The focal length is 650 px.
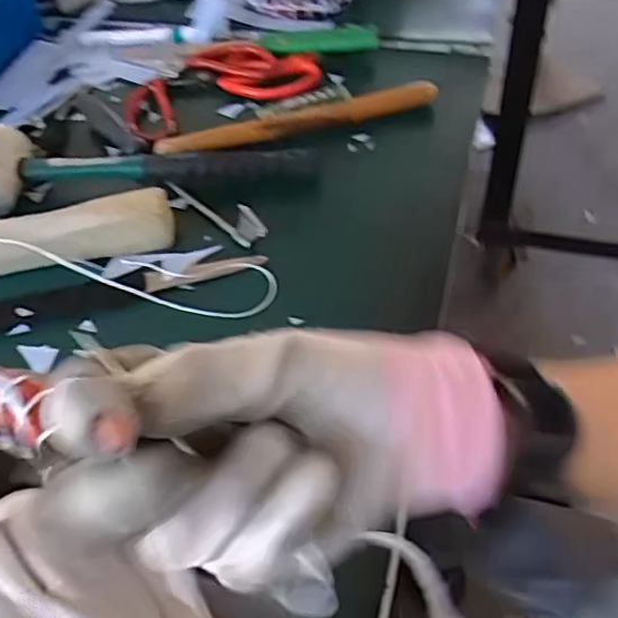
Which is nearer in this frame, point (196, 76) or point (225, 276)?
point (225, 276)

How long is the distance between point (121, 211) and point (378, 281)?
0.324 m

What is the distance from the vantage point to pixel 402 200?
0.644 m

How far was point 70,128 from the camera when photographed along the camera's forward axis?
591 millimetres

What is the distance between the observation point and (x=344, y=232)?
0.667m

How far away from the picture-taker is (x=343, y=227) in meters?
0.663

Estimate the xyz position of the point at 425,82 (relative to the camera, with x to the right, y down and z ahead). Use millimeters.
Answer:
(103, -198, 566)

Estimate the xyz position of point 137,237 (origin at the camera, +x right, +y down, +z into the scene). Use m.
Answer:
(-0.125, -0.052, 0.475)

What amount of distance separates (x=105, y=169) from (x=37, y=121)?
0.413 ft

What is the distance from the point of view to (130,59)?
64.8 cm

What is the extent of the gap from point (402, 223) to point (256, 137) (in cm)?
18.8

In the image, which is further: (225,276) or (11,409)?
(225,276)

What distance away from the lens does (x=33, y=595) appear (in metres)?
0.182

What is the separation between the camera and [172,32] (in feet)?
2.155

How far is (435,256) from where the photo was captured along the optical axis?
69.2cm

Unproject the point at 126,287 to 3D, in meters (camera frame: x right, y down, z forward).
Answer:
(-0.128, -0.015, 0.458)

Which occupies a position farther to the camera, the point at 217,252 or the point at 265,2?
the point at 265,2

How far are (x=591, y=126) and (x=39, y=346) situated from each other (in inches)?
64.02

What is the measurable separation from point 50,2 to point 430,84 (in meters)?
0.445

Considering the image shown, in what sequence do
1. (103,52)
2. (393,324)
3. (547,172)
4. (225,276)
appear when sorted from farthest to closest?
(547,172), (393,324), (103,52), (225,276)

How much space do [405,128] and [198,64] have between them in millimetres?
206

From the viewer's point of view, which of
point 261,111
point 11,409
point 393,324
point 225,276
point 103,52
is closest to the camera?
point 11,409

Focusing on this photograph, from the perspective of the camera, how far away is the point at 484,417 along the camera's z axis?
246 mm
